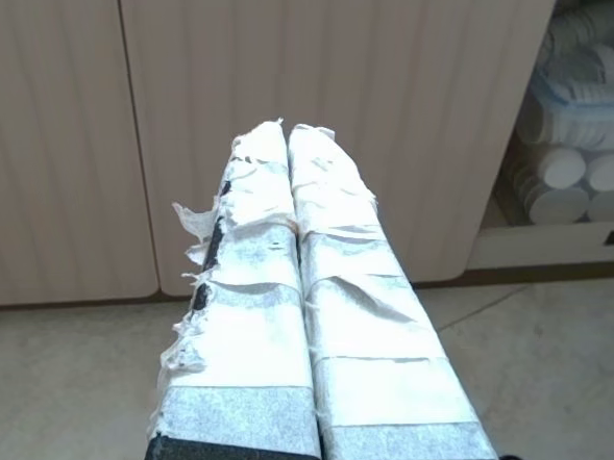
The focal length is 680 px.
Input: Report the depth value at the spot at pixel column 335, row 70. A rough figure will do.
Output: Approximately 0.70 m.
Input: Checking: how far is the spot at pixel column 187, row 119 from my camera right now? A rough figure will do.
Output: I'd estimate 0.71 m.
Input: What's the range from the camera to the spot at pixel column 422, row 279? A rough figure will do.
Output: The spot at pixel column 422, row 279 sits about 0.98 m away.
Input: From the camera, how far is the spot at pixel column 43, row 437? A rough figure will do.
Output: 0.83 m, roughly.
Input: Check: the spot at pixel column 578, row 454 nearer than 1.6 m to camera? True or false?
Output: True.
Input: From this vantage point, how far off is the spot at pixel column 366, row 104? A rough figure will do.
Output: The depth is 0.73 m.
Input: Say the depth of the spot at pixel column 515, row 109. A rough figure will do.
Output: Close to 0.77 m.
